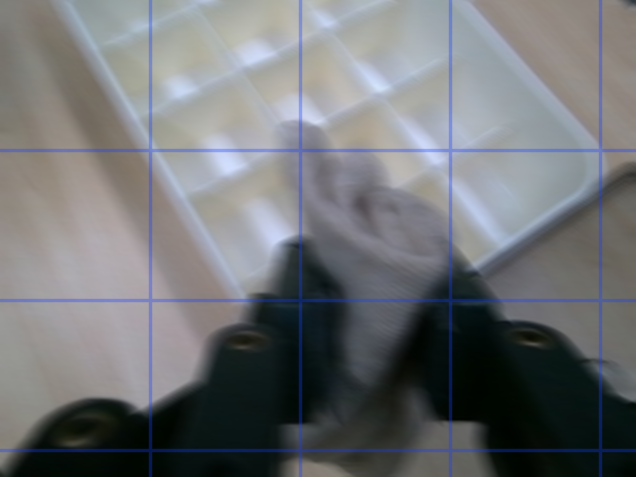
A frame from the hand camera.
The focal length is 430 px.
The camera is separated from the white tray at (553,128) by 9.3 in.
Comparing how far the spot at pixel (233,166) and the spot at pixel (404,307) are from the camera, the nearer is the spot at pixel (404,307).
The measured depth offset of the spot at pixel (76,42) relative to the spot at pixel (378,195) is 9.1 in.
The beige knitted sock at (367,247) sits 3.1 in from the camera.
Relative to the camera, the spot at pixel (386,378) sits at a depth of 3.5 in.
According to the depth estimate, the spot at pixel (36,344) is 10.2 in from the camera.
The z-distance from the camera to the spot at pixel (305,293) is 3.0 in.
